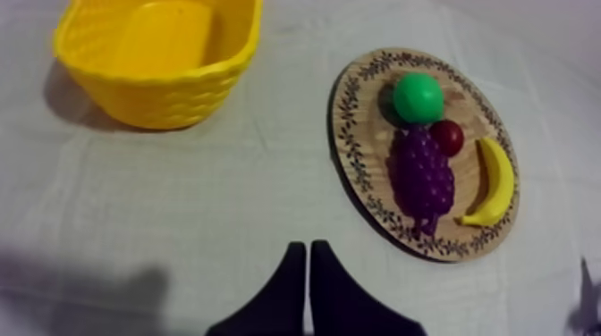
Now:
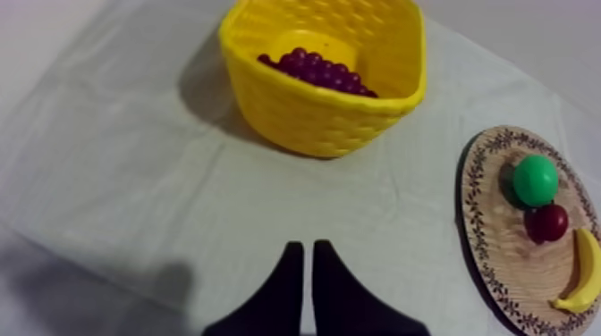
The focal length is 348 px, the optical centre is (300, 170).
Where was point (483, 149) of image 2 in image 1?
[356, 78]
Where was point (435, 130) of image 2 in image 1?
[299, 68]
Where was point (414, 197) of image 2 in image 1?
[281, 144]
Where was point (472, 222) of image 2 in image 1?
[349, 155]
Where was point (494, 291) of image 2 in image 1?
[384, 221]
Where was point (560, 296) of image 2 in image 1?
[467, 211]
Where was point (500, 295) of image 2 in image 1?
[392, 224]
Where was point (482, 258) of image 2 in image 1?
[365, 190]
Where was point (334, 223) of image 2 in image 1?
[202, 189]
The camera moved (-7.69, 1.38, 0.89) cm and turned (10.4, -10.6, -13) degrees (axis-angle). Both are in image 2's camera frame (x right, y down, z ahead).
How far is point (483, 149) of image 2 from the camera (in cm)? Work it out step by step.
Match in image 1: (356, 78)
Lens distortion: too large to triangulate
Estimated depth ≈ 41.3 cm
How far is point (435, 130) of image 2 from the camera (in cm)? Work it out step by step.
Match in image 1: (299, 68)
Lens distortion: too large to triangulate
Estimated depth ≈ 42.0 cm
